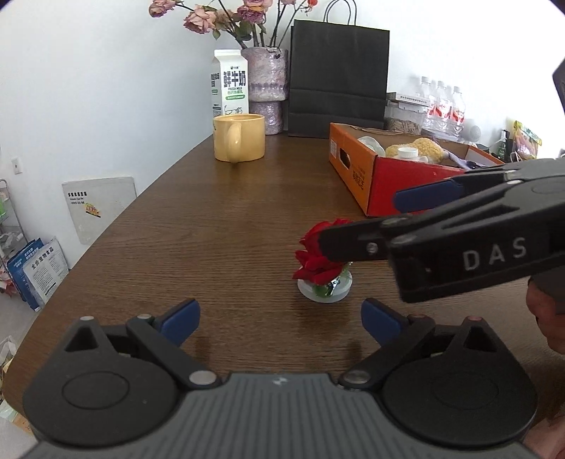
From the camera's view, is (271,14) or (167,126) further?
(167,126)

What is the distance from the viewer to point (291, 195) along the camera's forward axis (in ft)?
1.083

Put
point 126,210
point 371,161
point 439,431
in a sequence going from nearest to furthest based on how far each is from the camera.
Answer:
1. point 439,431
2. point 371,161
3. point 126,210

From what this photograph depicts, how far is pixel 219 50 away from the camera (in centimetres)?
50.6

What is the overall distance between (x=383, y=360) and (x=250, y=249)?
0.179 m

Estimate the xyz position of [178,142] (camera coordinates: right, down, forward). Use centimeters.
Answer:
(-33.3, -30.4, 77.5)

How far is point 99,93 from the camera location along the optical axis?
26.20 inches

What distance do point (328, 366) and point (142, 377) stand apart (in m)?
0.114

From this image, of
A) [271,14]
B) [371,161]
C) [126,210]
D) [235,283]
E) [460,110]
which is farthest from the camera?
[460,110]

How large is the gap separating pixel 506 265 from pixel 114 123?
102.0 cm

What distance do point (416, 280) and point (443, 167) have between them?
0.234 m

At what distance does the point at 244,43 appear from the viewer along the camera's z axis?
1.819 ft

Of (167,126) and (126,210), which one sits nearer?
(126,210)

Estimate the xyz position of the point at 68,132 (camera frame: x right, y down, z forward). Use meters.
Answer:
(-0.844, -0.409, 0.732)

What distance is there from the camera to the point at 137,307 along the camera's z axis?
0.553 ft

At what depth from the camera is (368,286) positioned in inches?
7.68

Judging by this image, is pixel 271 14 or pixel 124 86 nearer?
pixel 271 14

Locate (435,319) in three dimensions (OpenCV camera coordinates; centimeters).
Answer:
(11.5, 6.2, 16.5)

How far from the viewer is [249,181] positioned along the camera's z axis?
1.219ft

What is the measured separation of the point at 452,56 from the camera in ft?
1.859

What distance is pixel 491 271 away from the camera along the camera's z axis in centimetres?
6.4

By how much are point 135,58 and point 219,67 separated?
39.5 cm

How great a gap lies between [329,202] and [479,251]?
0.843 ft
